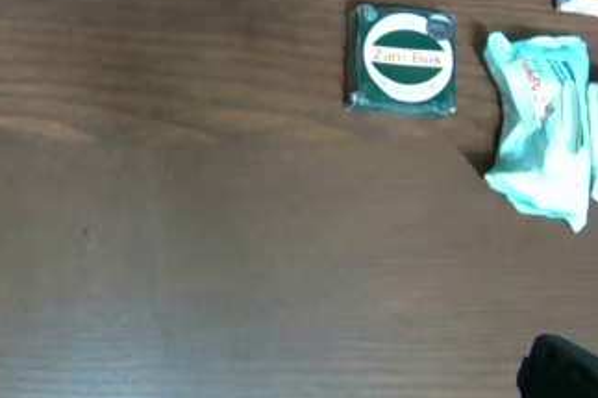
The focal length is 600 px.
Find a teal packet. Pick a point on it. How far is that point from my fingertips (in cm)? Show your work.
Where the fingertips would meet: at (218, 372), depth ≈ 9.5 cm
Teal packet: at (539, 67), depth ≈ 36.9 cm
Ahead = object depth − fingertip depth = 36.9 − 9.5 = 27.4 cm
Right of the fingertips ≈ 19.5 cm
Down from the fingertips ≈ -9.0 cm
Distance = √(ahead² + right² + down²) = √(27.4² + 19.5² + (-9.0)²) = 34.8 cm
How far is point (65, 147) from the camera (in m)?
0.36
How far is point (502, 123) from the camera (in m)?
0.39
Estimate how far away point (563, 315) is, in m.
0.37
